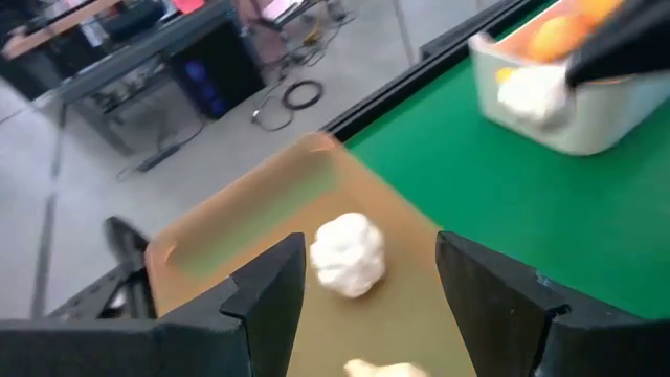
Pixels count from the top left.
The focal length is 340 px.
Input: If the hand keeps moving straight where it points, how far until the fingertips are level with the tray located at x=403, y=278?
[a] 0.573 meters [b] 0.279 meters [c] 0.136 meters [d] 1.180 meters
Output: c
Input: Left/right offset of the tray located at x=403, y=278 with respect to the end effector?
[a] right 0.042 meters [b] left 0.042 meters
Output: a
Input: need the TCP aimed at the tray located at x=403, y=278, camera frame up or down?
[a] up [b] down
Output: b
